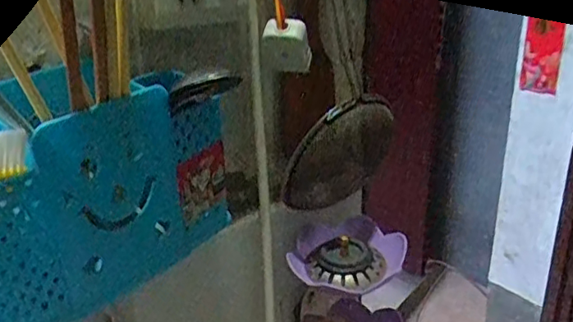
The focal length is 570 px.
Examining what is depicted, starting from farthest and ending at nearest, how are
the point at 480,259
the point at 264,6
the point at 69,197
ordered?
the point at 480,259, the point at 264,6, the point at 69,197

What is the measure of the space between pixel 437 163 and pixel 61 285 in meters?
1.59

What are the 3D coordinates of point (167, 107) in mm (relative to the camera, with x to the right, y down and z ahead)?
(-73, -33, 348)

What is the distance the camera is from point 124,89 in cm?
31.9

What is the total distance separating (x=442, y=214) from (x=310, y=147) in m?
1.61

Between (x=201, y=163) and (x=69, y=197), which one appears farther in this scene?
(x=201, y=163)

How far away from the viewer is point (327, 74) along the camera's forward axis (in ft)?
1.77

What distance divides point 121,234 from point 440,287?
201.8cm

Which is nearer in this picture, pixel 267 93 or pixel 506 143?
pixel 267 93

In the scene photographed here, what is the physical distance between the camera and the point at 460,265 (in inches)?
84.41

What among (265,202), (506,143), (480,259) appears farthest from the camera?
(480,259)

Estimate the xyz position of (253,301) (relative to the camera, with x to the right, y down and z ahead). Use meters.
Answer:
(-0.033, 0.140, 0.565)

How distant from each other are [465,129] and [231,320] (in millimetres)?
1138

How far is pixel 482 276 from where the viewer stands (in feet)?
6.91

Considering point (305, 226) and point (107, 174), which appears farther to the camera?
point (305, 226)

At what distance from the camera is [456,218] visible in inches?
80.56

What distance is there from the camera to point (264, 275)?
1.805ft

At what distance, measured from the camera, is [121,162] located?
0.34m

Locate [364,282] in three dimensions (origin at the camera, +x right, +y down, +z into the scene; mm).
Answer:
(70, 109, 508)

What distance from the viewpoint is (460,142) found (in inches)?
64.19

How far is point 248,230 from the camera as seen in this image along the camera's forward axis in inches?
21.00

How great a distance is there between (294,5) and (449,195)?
61.66 inches

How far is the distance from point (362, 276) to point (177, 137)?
0.789 feet
